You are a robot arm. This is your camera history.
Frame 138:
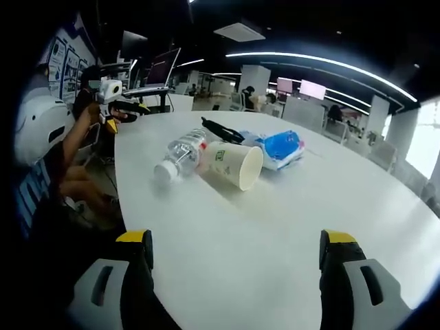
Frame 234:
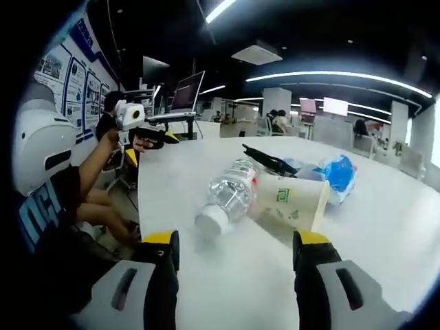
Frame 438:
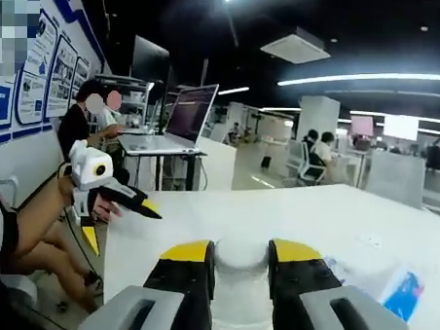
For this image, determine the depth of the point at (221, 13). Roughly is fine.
about 52 cm
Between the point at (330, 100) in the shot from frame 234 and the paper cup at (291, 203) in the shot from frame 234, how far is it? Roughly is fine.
about 353 cm
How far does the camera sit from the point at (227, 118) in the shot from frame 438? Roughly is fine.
about 529 cm
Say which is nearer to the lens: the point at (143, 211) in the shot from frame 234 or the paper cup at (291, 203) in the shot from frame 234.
the paper cup at (291, 203) in the shot from frame 234
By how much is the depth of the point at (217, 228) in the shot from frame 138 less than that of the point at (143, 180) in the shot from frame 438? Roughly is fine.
164 cm
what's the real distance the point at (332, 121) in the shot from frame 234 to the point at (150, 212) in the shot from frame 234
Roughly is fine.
about 165 cm
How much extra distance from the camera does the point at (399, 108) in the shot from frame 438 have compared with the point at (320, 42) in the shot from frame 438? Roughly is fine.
about 78 cm
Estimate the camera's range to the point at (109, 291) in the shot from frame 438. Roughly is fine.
about 23 cm
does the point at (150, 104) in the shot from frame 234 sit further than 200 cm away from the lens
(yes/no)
yes
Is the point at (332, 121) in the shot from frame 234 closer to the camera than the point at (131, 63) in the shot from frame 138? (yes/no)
yes
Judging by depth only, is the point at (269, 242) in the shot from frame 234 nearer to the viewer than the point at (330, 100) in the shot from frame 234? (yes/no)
yes
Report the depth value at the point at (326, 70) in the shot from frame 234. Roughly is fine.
about 286 cm
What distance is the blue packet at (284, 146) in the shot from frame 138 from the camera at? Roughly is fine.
about 32 cm
